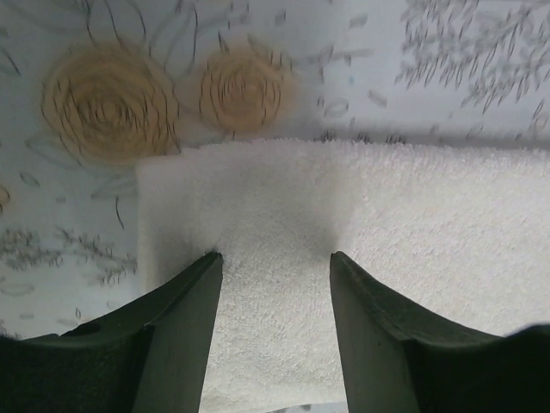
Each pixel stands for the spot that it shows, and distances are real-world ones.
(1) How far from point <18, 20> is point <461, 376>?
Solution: About 12.8 centimeters.
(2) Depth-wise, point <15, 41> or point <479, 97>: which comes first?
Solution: Point <15, 41>.
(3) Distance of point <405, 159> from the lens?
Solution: About 14.5 centimeters.
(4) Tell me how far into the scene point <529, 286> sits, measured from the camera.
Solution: About 19.5 centimeters.
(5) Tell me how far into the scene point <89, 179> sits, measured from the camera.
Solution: About 12.4 centimeters.
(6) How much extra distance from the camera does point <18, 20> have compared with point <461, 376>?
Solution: About 5.1 centimeters.
